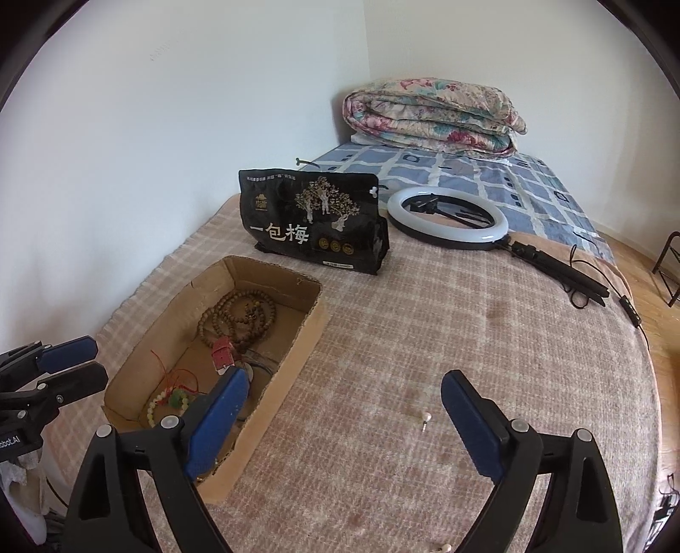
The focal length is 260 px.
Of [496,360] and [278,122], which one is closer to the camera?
[496,360]

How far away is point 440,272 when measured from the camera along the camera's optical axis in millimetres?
371

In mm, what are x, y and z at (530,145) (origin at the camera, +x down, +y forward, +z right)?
(-851, 1009, 1065)

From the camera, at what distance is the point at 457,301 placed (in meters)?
0.329

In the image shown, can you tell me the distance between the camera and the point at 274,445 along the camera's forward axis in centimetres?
21.9

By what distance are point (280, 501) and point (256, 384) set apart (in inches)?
5.10

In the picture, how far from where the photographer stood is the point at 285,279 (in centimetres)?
30.8

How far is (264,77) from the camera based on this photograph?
0.530 metres

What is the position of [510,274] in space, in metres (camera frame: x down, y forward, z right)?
(-0.034, 0.359, 0.271)

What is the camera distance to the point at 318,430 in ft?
0.750

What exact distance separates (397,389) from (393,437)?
0.173ft

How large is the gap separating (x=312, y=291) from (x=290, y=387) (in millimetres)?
109

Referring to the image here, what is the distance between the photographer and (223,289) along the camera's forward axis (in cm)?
34.8

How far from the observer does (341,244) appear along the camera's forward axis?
358mm

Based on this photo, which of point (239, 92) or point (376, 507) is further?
point (239, 92)

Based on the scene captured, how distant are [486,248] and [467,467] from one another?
0.353 metres

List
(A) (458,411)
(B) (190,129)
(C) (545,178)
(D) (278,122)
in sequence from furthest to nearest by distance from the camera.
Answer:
(C) (545,178) → (D) (278,122) → (B) (190,129) → (A) (458,411)

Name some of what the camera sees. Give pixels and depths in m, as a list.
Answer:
- pink checked blanket [425, 340]: 0.291 m
